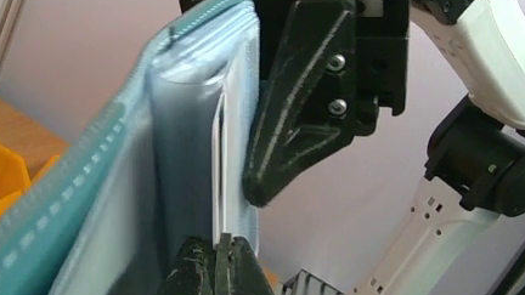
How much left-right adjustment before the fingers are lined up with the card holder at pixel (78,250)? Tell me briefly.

Maybe 2.2 centimeters to the left.

